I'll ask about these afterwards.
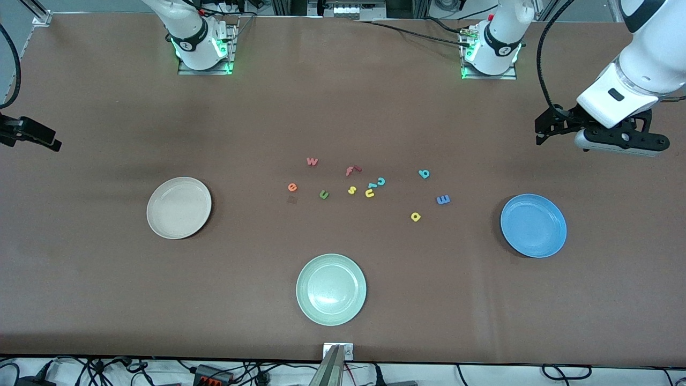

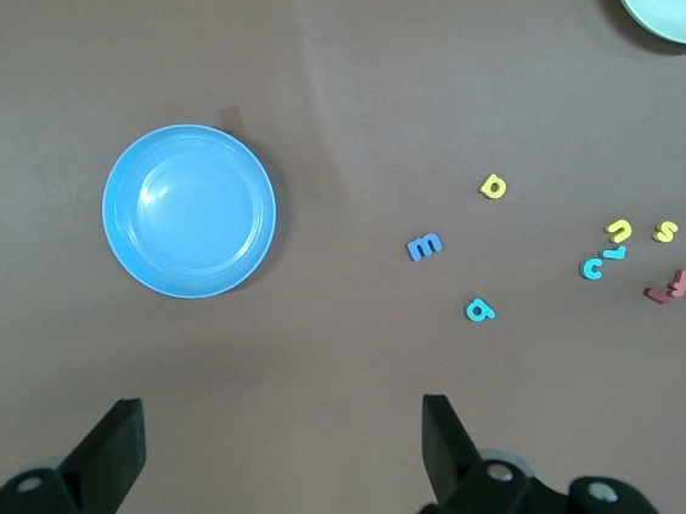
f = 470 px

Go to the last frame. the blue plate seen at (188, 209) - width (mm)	197
